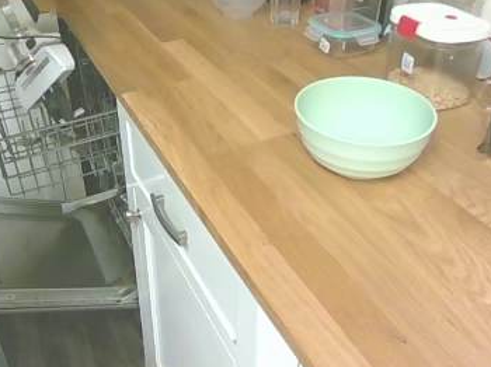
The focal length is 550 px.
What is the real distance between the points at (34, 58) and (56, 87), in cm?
8.0
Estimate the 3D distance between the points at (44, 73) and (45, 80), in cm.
1.6
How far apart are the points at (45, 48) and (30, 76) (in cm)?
10.7
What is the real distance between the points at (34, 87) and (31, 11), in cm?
17.8
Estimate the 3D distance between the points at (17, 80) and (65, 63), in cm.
17.5
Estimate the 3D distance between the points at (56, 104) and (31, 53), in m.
0.12
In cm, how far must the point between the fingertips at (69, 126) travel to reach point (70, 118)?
1.9
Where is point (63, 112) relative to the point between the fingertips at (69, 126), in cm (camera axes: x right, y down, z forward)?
-0.9, -3.2, -1.1
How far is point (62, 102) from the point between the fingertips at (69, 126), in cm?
5.6
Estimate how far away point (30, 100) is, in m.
1.26
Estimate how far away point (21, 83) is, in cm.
127.2
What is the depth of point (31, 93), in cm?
125.4
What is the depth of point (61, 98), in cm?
122.4
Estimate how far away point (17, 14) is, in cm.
114.5
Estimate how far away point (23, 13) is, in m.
1.15
